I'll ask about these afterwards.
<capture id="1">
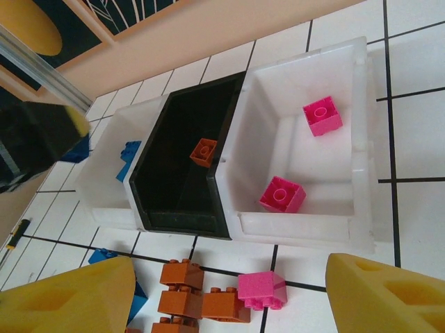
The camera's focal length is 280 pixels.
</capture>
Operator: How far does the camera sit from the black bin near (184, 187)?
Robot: 14.5 inches
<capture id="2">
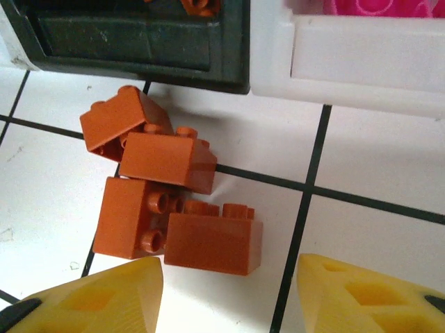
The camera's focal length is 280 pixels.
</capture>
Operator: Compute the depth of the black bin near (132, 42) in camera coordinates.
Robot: 4.6 inches
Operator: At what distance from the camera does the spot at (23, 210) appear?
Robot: 6.5 inches
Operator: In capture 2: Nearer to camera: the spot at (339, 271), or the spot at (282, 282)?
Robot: The spot at (339, 271)
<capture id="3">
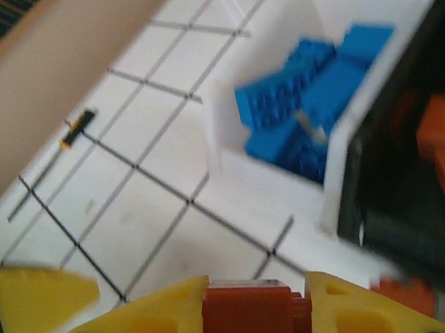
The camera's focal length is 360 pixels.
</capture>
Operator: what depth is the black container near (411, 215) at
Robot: 8.7 inches
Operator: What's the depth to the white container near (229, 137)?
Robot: 11.1 inches
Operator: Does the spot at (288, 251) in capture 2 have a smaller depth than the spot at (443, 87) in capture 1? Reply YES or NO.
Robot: YES
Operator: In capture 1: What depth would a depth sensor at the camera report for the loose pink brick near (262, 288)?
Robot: 8.6 inches
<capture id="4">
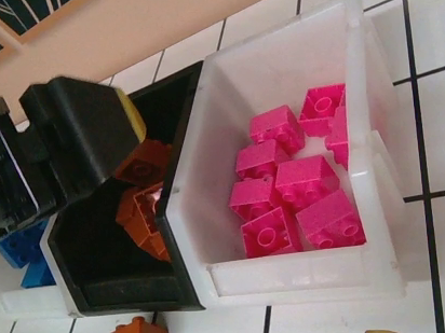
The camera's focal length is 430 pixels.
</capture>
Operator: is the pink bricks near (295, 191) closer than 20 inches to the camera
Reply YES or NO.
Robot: YES
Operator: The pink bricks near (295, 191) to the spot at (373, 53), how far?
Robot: 3.7 inches
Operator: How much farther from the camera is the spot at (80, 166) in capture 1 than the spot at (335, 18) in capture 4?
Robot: 12.0 inches
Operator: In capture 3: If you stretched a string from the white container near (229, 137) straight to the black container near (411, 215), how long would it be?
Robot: 5.5 inches
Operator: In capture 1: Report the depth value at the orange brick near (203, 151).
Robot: 14.2 inches
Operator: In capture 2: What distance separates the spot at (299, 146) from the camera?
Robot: 5.0 inches
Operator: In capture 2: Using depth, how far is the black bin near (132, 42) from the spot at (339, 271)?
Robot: 4.6 inches
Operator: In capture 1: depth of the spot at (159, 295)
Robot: 11.9 inches
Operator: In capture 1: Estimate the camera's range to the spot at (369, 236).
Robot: 7.5 inches
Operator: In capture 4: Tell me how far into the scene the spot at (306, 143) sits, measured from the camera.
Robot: 12.8 inches
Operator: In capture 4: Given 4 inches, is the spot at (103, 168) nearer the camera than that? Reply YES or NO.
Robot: NO
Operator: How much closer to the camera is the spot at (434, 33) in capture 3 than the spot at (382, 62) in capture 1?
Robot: 4.8 inches
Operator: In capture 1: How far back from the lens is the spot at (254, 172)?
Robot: 11.1 inches
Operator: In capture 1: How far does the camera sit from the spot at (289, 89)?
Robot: 12.0 inches
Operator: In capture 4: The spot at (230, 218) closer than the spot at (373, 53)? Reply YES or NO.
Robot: NO
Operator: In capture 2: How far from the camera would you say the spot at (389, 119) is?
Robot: 4.7 inches
